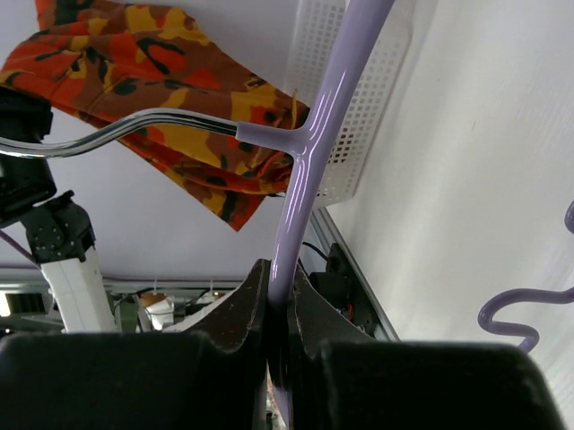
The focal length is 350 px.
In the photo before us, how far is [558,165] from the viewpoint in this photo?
25.2 cm

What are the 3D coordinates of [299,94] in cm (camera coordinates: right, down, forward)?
(2.4, -24.0, 68.2)

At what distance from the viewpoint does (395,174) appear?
0.472m

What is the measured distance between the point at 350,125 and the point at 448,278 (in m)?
0.234

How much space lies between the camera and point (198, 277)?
3.049 feet

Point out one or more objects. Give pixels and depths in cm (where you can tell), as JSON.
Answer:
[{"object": "trousers", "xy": [135, 54], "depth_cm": 48.4}, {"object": "hanger", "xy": [309, 171]}]

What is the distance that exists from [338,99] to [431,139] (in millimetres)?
360

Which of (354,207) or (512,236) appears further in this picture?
(354,207)

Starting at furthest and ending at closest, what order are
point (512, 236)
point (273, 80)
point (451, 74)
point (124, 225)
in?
point (124, 225), point (273, 80), point (451, 74), point (512, 236)

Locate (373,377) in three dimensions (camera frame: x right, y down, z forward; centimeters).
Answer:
(0.8, 1.4, 3.1)

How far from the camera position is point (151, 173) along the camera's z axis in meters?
0.756

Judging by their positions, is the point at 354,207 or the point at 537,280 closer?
the point at 537,280

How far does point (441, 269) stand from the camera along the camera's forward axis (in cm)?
37.3

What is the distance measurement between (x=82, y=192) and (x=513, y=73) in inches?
30.68

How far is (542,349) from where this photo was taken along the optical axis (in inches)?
10.24

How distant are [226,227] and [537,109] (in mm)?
695

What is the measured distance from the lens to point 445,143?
374 mm

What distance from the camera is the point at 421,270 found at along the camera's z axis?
41.0 centimetres
